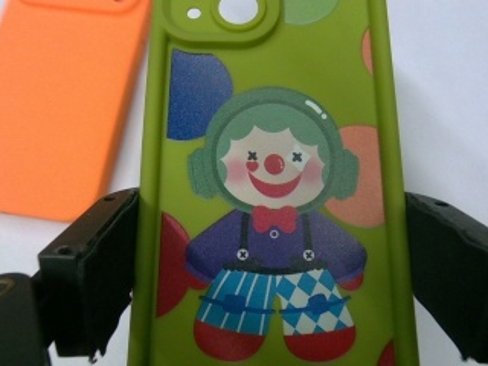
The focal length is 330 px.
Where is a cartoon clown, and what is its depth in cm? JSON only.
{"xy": [273, 255], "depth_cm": 8.0}
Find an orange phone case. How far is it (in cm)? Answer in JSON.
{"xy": [31, 154], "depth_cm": 15.5}
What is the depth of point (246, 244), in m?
0.08
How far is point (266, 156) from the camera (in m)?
0.09
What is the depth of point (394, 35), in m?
0.18
